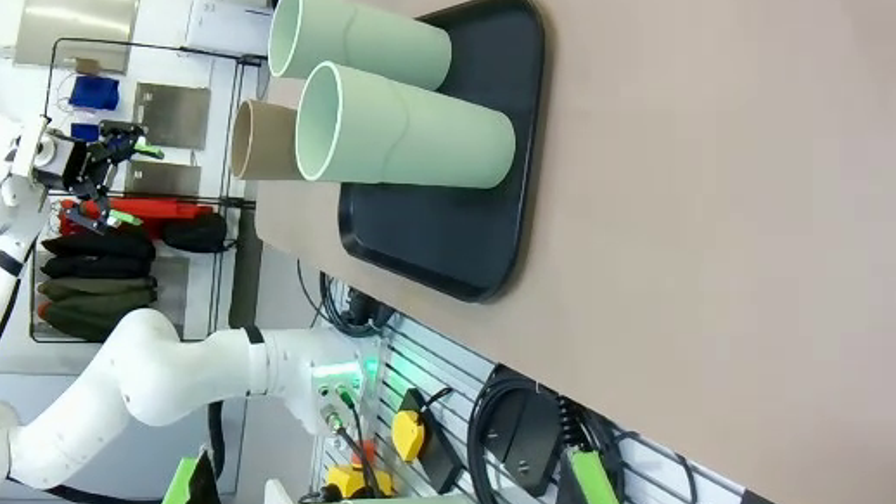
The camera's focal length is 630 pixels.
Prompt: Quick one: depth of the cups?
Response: 43.4 cm from the camera.

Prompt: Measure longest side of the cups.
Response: Roughly 17.3 cm.

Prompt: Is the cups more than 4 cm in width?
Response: Yes

